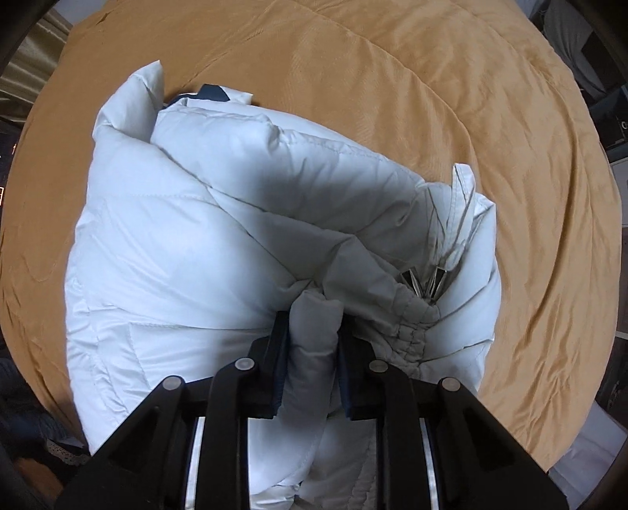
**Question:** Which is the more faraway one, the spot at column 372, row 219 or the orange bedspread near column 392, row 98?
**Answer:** The orange bedspread near column 392, row 98

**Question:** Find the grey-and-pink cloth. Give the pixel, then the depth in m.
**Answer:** Grey-and-pink cloth not found

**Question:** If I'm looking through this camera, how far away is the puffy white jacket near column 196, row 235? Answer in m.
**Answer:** 0.116 metres

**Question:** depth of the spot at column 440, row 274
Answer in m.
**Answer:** 0.135 metres

